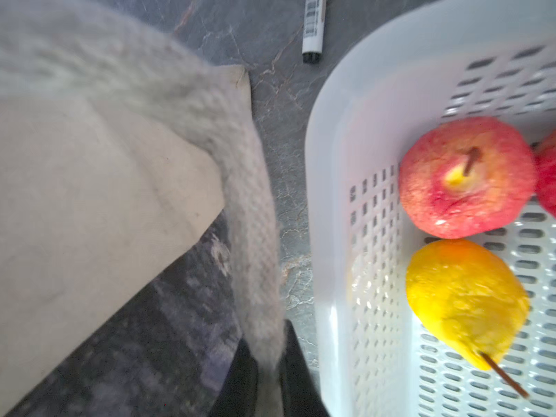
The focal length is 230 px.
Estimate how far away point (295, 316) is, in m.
0.251
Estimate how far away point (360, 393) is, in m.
0.128
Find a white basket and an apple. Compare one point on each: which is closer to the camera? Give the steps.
White basket: pixel (503, 58), depth ≈ 7.0 cm
Apple: pixel (468, 172), depth ≈ 10.7 cm
Comparison: 7.0 < 10.7
Closer to the camera: white basket
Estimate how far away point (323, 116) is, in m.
0.084
